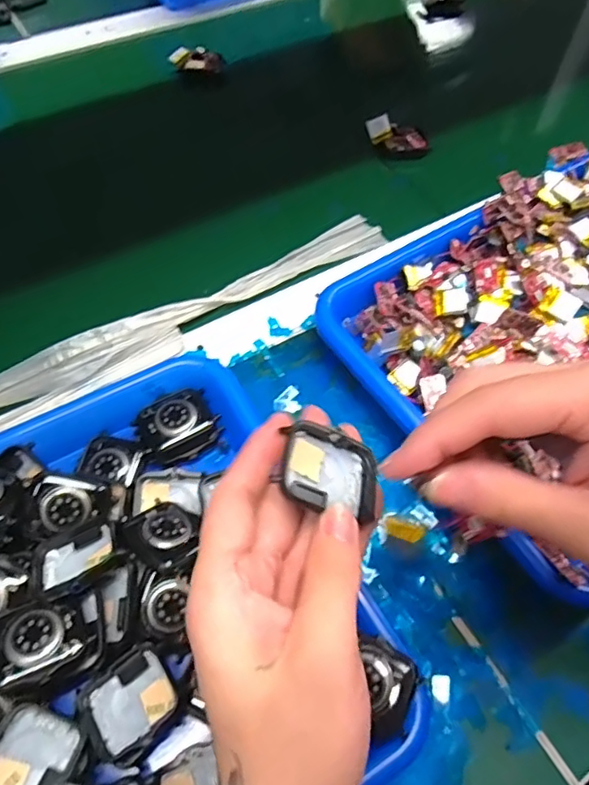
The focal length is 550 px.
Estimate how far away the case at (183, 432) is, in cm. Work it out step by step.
Edges: (141, 445), (207, 402)
True size ~ 4.9 cm
Size in pixels = sqrt((207 - 141)**2 + (445 - 402)**2) = 79 px
Distance from the camera = focal length * true size / size in pixels = 550 * 4.9 / 79 = 34.1 cm
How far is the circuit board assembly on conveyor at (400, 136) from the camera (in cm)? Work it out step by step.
Edges: (364, 123), (426, 154)
True size ~ 6.5 cm
Size in pixels = sqrt((426 - 364)**2 + (154 - 123)**2) = 69 px
Distance from the camera = focal length * true size / size in pixels = 550 * 6.5 / 69 = 51.8 cm
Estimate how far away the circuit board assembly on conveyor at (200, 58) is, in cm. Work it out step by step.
Edges: (168, 59), (225, 62)
True size ~ 6.0 cm
Size in pixels = sqrt((225 - 168)**2 + (62 - 59)**2) = 57 px
Distance from the camera = focal length * true size / size in pixels = 550 * 6.0 / 57 = 57.9 cm
